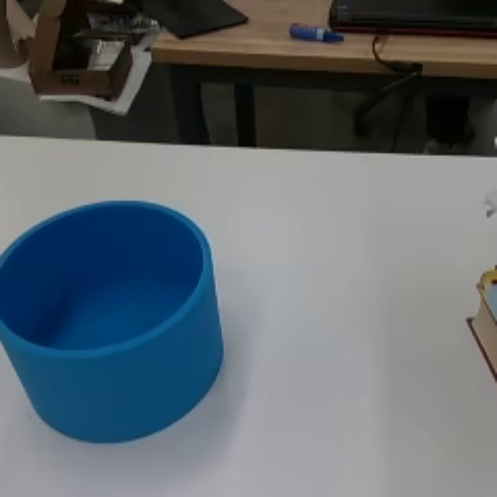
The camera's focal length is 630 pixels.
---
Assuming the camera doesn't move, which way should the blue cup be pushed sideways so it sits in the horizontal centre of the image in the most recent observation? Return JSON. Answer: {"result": "right"}
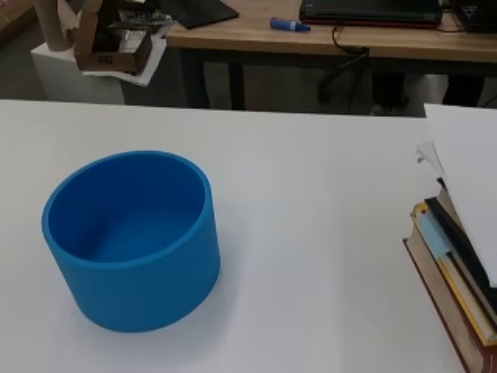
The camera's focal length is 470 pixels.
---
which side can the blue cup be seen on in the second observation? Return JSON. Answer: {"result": "left"}
